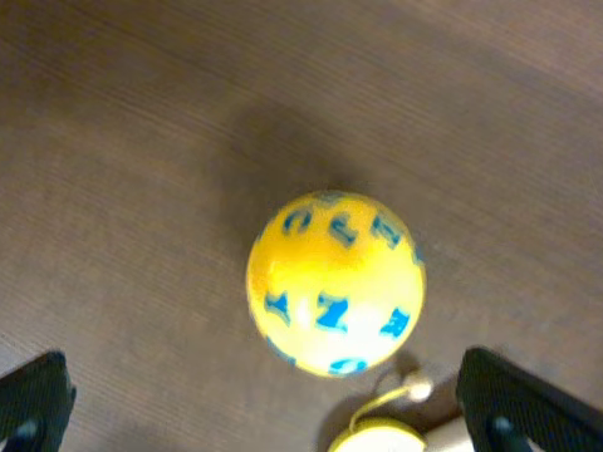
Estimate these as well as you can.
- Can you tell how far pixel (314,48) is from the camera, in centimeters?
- 19.9 centimeters.
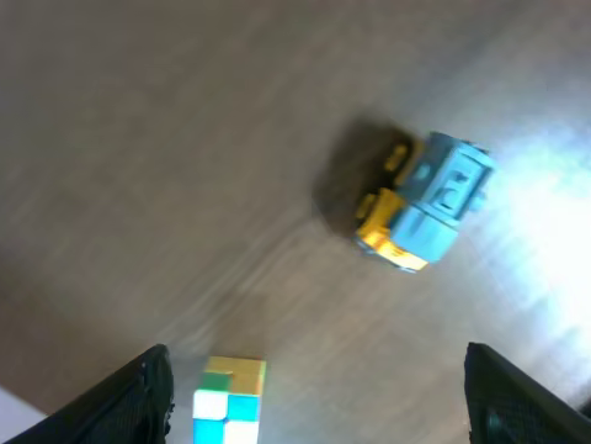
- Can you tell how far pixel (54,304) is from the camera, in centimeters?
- 34.9 centimeters.
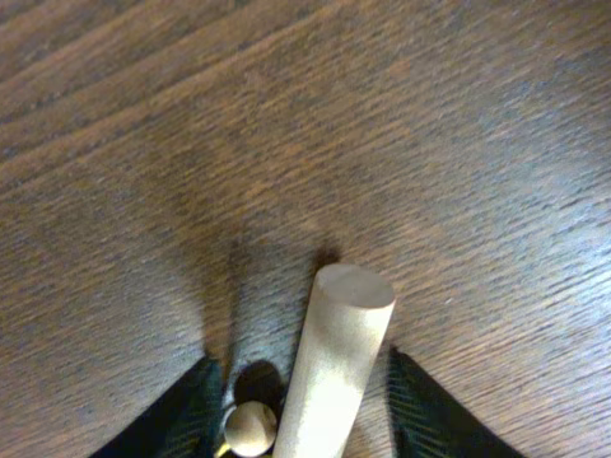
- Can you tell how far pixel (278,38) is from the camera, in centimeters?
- 7.2 centimeters.
